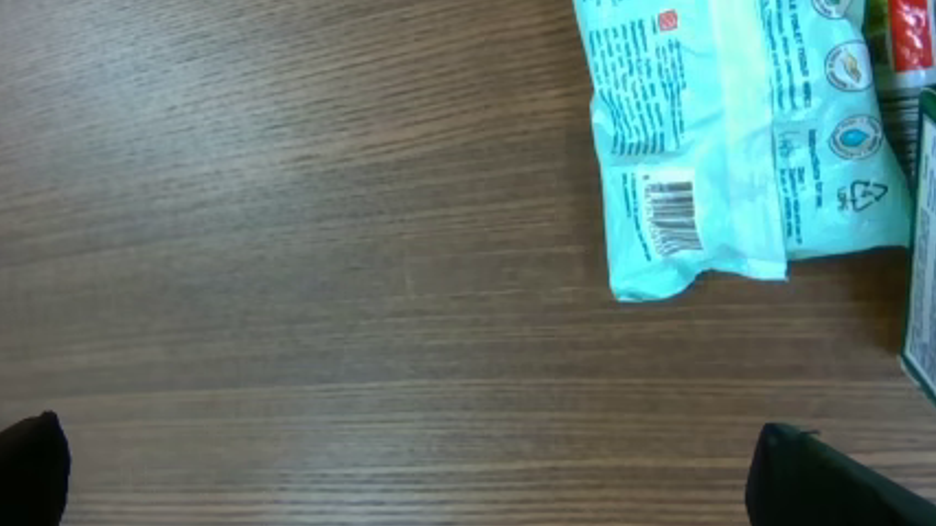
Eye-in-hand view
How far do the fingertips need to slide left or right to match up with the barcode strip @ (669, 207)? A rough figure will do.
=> Right by 3 inches.
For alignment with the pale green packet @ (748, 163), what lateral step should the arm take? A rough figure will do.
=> Right by 4 inches.
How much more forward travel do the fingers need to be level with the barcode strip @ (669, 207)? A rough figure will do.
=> 4 inches.
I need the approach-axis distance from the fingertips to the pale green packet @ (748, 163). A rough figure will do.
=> 4 inches.
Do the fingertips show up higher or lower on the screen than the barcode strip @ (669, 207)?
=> Lower.
